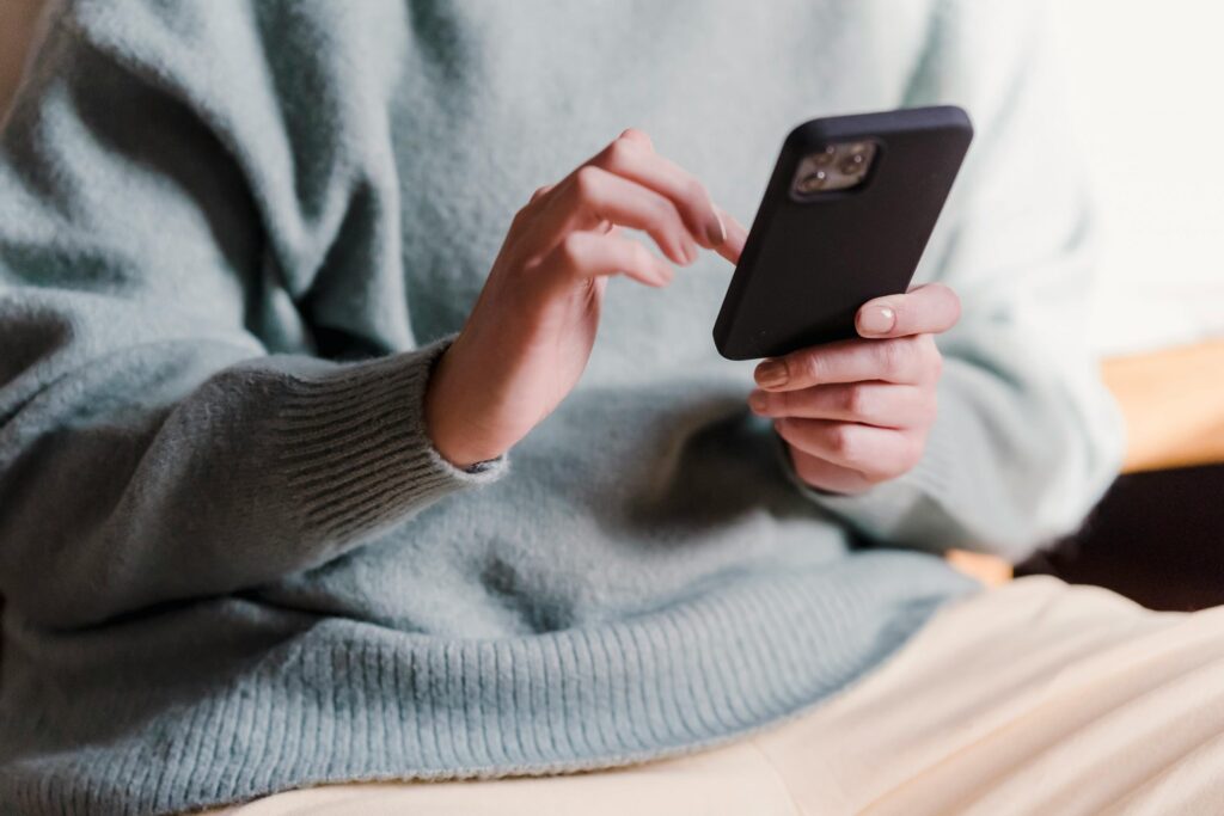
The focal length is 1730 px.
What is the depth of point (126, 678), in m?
0.82
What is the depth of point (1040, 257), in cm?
99.7
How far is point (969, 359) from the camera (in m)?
0.99
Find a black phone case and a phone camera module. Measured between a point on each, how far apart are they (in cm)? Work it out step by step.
Black phone case: pixel (842, 232), depth ~ 69.9 cm
Phone camera module: pixel (833, 169), depth ~ 66.5 cm
Difference across the image ~ 2.2 cm
Depth difference = 69.9 - 66.5 = 3.4 cm
Total distance = sqrt(difference across the image**2 + depth difference**2) = sqrt(2.2**2 + 3.4**2) = 4.0 cm
